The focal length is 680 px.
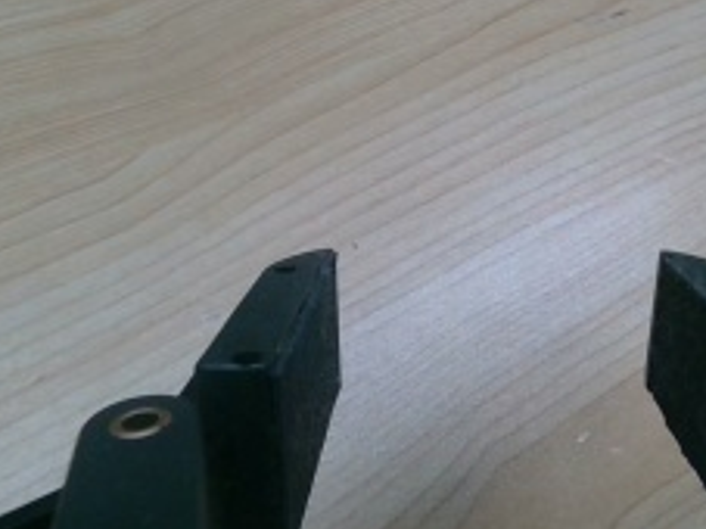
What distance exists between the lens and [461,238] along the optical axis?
0.550 ft

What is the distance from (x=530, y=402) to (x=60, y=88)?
158mm

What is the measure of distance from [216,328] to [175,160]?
2.11 inches

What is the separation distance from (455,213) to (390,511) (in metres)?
0.076

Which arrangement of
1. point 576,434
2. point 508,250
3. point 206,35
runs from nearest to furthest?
point 576,434 → point 508,250 → point 206,35

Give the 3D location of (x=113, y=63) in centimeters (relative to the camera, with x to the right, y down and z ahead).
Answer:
(-7.0, -5.9, 20.9)

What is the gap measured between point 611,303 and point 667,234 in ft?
0.089

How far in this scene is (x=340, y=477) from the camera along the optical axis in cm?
13.7

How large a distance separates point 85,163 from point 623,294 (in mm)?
143

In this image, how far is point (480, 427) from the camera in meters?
0.141

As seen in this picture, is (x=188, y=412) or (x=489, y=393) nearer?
(x=188, y=412)

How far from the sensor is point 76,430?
14.7cm

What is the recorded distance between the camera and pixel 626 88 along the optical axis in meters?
0.194

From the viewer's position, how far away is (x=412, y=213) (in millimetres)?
172

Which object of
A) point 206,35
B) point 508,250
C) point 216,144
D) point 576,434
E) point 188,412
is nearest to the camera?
point 188,412

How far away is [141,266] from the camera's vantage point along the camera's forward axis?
16.8 cm

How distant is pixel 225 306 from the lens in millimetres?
161

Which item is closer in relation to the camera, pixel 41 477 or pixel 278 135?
pixel 41 477

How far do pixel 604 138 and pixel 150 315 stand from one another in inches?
5.03

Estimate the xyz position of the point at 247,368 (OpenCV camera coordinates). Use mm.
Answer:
(-11, 11, 73)

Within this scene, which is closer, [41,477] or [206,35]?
[41,477]

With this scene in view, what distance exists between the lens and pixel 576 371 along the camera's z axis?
14.6 centimetres

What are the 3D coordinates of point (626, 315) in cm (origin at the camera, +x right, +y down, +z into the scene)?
(6.5, 1.2, 15.3)
